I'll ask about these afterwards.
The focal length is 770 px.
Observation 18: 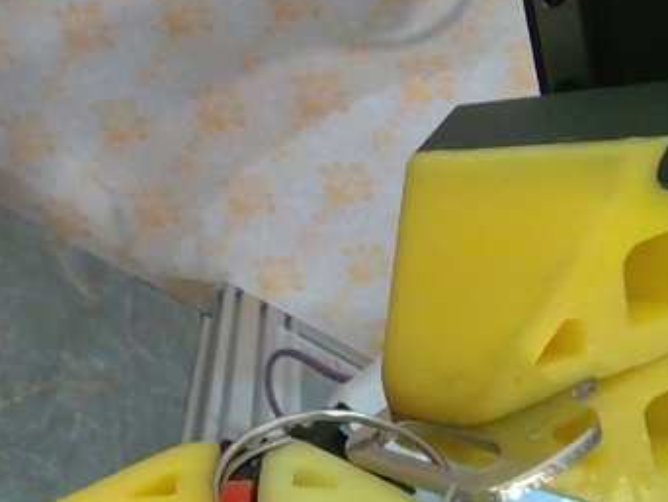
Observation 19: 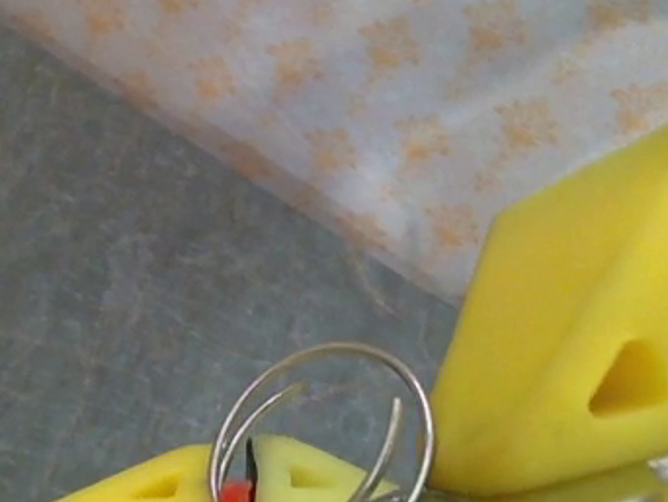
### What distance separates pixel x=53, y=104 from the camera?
Somewhere near 67.3cm.

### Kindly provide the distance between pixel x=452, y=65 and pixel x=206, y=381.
Somewhere around 36.5cm.

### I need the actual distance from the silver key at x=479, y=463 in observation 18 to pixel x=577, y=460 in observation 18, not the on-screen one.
Roughly 1.0cm in a straight line.

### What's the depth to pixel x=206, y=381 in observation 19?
Estimated at 52.7cm.

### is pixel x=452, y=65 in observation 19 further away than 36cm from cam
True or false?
True.

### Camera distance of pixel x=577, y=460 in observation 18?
About 8.6cm from the camera.

